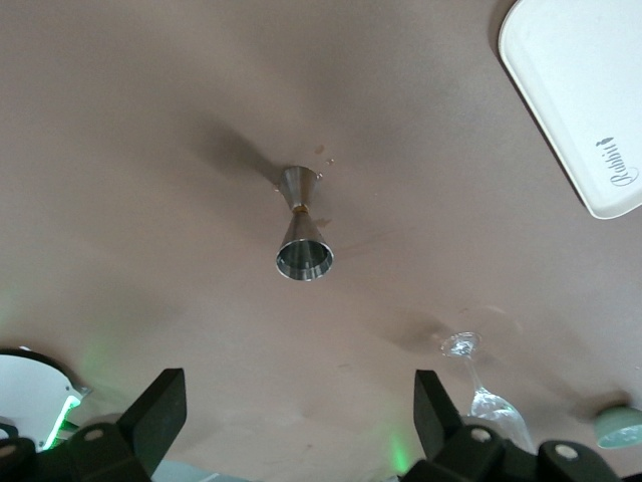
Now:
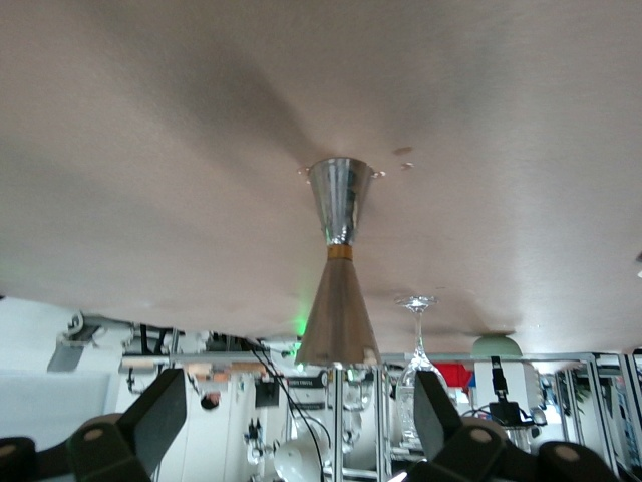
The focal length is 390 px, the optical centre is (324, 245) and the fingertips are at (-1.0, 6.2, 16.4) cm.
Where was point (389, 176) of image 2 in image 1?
[326, 175]
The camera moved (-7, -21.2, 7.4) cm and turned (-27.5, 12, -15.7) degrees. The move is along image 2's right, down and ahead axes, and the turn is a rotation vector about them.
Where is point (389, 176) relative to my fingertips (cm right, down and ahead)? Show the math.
Match in image 1: (326, 175)
Lens distortion: small
Corrected for the turn = (326, 175) rotated by (27.5, -12, 15.7) degrees = (288, -66)
Parallax in y = -66 - 176 = -242 px
Pixels from centre = -66 - 245 = -311 px
Depth = (focal length × move down - pixels from centre × move ahead) / parallax = (390 × (-21.2) - (-311) × 7.4) / (-242) = (-8268 - (-2301.4)) / (-242) = -5966.6 / (-242) = 24.7 cm
Right of the camera = (x - centre x) × depth / focal length = (389 - 324) × 24.7 / 390 = 4.1 cm
Down from the camera = (y - centre y) × depth / focal length = (176 - 245) × 24.7 / 390 = -4.4 cm
Offset = (right, down, depth) - fingertips = (4.1, -4.4, 24.7) - (-1.0, 6.2, 16.4) = (5.1, -10.6, 8.3) cm
Would the fingertips close on that exact spot? no
